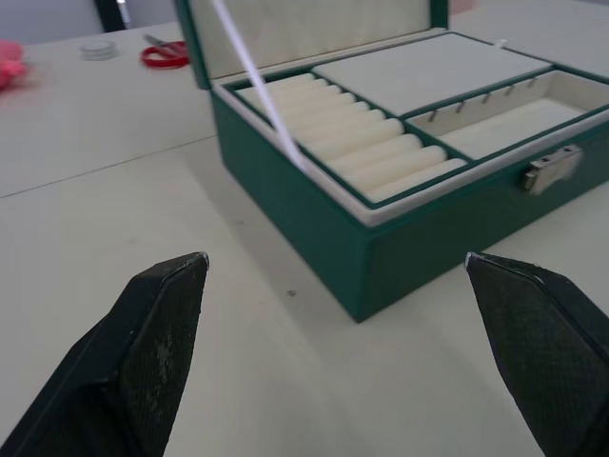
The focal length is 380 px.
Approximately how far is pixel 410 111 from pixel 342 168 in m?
0.069

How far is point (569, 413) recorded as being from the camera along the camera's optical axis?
63 mm

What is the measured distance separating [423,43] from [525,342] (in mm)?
295

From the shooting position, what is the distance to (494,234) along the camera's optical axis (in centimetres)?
20.5

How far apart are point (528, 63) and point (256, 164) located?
0.691 feet

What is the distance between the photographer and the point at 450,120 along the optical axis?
227mm

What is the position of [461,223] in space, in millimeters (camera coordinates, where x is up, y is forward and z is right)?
(2, 175, 73)

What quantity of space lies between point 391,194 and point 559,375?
103 mm

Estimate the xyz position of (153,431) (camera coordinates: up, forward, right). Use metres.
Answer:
(-0.036, 0.065, -0.026)

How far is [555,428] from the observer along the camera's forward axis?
0.067 meters

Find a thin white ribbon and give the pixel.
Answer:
[258,81]

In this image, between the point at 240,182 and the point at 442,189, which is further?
the point at 240,182

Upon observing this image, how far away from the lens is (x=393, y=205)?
0.488 ft

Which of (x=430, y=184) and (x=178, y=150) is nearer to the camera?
(x=430, y=184)

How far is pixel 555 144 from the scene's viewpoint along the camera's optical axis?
18.5 centimetres

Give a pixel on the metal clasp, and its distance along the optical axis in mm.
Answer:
[550,168], 178 mm

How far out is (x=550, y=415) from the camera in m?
0.068

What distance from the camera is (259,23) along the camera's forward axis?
0.271m

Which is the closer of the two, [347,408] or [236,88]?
[347,408]
